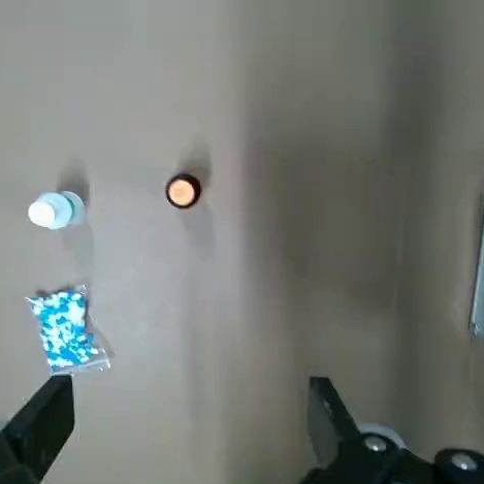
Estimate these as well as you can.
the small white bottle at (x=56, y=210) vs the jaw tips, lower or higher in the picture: higher
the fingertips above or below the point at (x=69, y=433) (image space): above
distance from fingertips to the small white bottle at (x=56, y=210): 39.7 centimeters
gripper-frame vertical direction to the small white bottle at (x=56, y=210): up
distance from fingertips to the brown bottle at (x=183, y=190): 34.8 centimeters
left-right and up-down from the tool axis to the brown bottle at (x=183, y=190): 3.5 centimeters to the left, then 8.4 centimeters up
